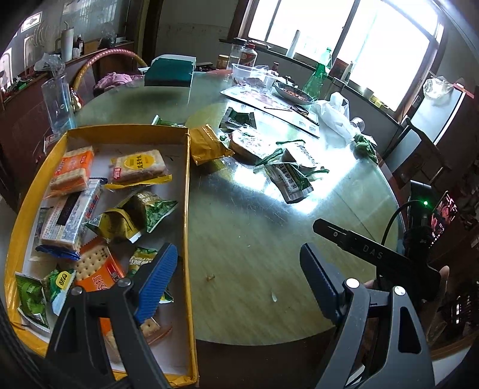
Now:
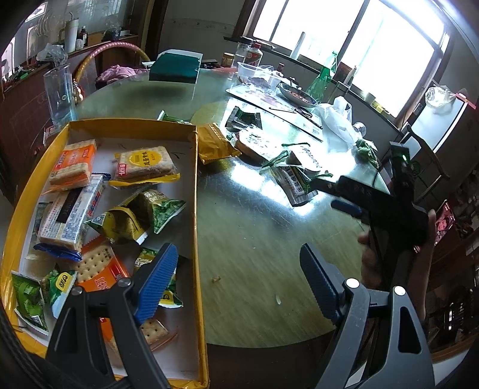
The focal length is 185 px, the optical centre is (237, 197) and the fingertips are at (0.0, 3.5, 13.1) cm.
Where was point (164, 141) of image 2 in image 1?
[159, 145]
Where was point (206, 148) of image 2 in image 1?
[199, 150]
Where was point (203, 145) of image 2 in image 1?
[196, 147]
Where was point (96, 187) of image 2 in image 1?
[93, 190]
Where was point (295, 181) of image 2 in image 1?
[289, 178]
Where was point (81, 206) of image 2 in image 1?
[80, 209]
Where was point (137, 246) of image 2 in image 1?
[132, 245]
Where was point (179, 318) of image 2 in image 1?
[171, 314]
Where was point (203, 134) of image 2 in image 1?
[195, 136]
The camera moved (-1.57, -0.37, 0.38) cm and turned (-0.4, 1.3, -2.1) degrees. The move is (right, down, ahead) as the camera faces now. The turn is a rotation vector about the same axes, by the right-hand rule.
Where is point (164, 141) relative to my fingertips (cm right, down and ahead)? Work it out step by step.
Match in image 1: (159, 145)
Lens distortion: small
Corrected for the turn = (159, 145) rotated by (0.4, -1.3, 2.1) degrees = (156, 140)
Disparity in x = 156 - 164 = -8 px, too small to triangulate
Depth by eye ≈ 26.1 cm
Right of the camera ≈ -11.3 cm
Down from the camera ≈ -8.7 cm
Offset = (right, down, depth) - fingertips = (-11.3, -8.7, 26.1) - (0.0, 3.5, 13.1) = (-11.3, -12.2, 13.0) cm
Between the fingers? no
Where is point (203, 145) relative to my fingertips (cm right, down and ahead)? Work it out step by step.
Match in image 1: (196, 147)
Lens distortion: small
Corrected for the turn = (196, 147) rotated by (0.4, -1.3, 2.1) degrees = (193, 144)
Disparity in x = 193 - 203 = -10 px
Pixels from centre = 193 - 237 = -44 px
Depth = (focal length × move right - pixels from centre × move ahead) / disparity = (185 × (-1.57) - (-44) × 0.38) / (-10) = (-290.45 - (-16.72)) / (-10) = -273.73 / (-10) = 27.4 cm
Right of the camera ≈ -5.3 cm
Down from the camera ≈ -8.0 cm
Offset = (right, down, depth) - fingertips = (-5.3, -8.0, 27.4) - (0.0, 3.5, 13.1) = (-5.3, -11.5, 14.3) cm
Between the fingers? no
